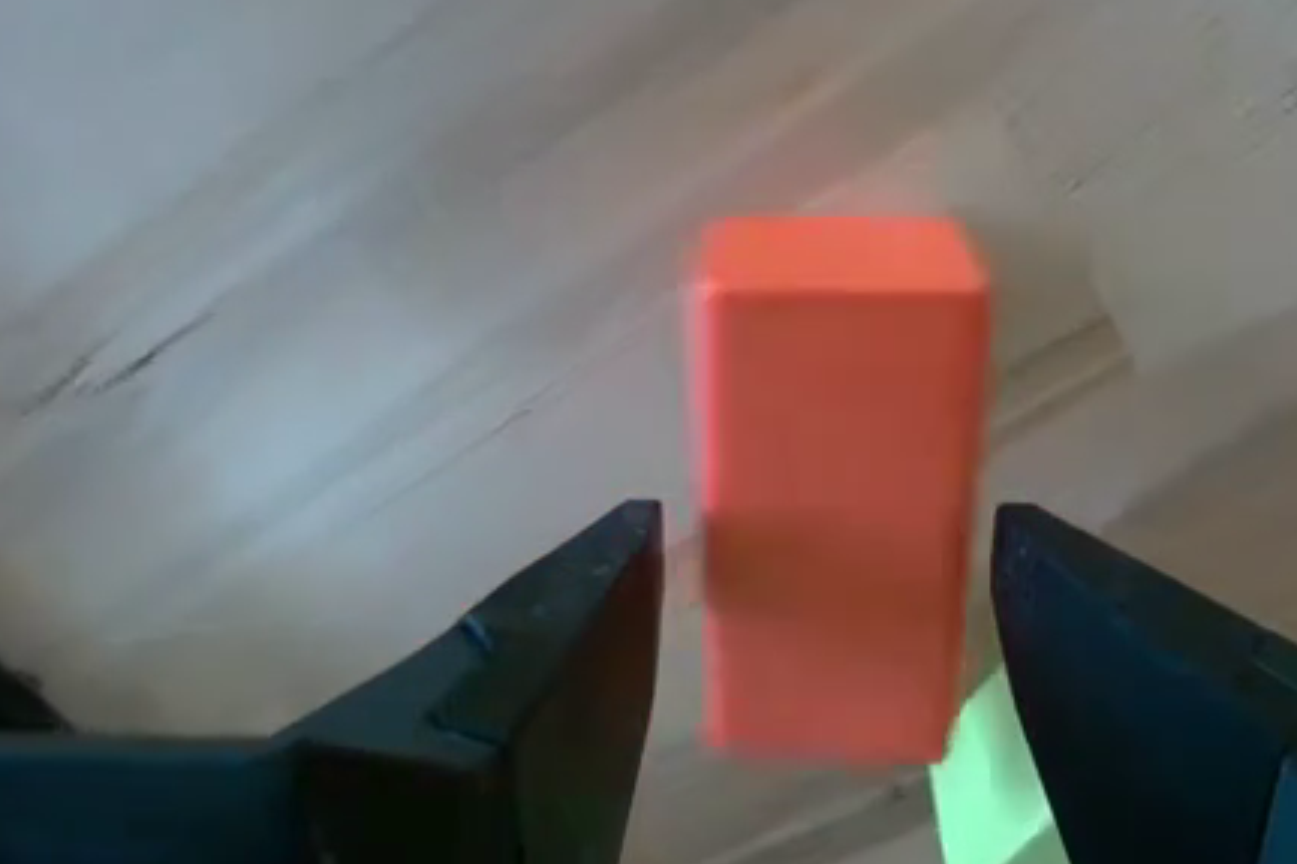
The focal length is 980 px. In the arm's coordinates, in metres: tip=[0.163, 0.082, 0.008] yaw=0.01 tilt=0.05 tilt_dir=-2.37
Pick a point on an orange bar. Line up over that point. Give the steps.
Orange bar: at (841, 332)
Spot straight below the gripper: (846, 551)
Gap right in the image ~ -0.002 m
Gap up in the image ~ 0.027 m
Image right, in the arm's axes = (cos(yaw), sin(yaw)) = (cos(0.01), sin(0.01)) = (1.000, 0.010)
Image up, in the arm's axes = (-sin(yaw), cos(yaw)) = (-0.010, 1.000)
Move = gap right * image right + gap up * image up = -0.002 * (1.000, 0.010) + 0.027 * (-0.010, 1.000) = (-0.002, 0.027) m
Target = tip + move = (0.163, 0.082) + (-0.002, 0.027) = (0.161, 0.109) m
Distance to move = sqrt((-0.002)**2 + 0.027**2) = 0.027 m
Lined up to begin with (within 0.02 m)? 0.027 >= 0.02, so no
